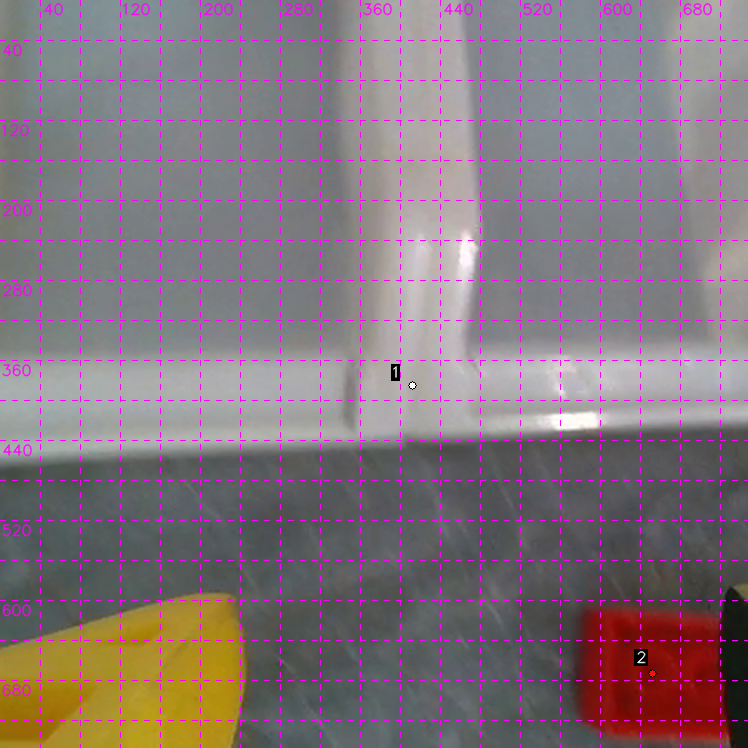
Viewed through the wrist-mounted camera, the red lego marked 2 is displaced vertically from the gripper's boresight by 114mm down.
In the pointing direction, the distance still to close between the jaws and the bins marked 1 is 112mm.
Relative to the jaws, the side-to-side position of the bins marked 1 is 16mm left.
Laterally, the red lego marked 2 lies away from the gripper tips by 50mm right.
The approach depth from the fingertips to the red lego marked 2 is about 95mm.
